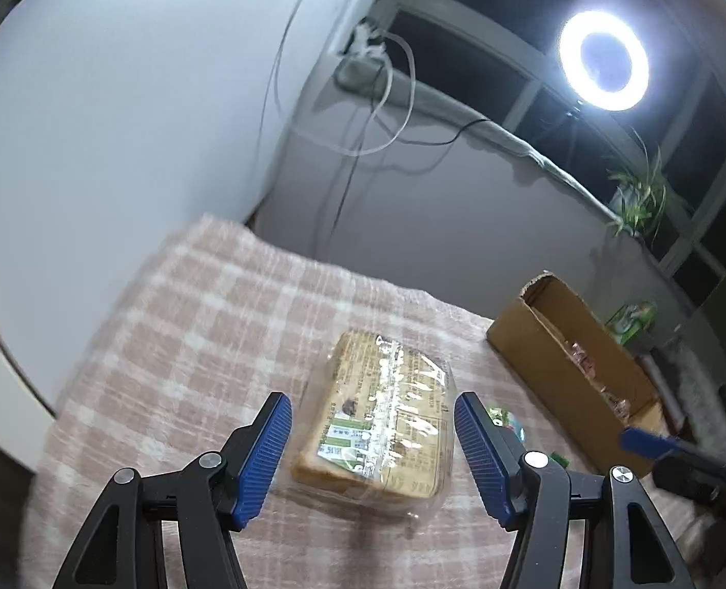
Operator: Is point (125, 351) out past 30cm from the camera? True or false?
Robot: false
Operator: Is point (389, 75) out past 30cm from the camera? True or false?
Robot: true
Operator: Is point (125, 272) out past 8cm from the camera? True or false?
Robot: true
Operator: Is point (511, 371) out past 19cm from the camera? True or false?
Robot: true
Operator: Is point (294, 374) out past 40cm from the camera? True or false?
Robot: false
Operator: Is point (294, 356) out past 10cm from the camera? True or false?
Robot: true
Operator: Please report the distance between the lens and point (413, 241). Roughly is fine.
Robot: 72cm
Operator: How far is point (511, 371) away from point (294, 374)? Roughly is fine.
Robot: 22cm
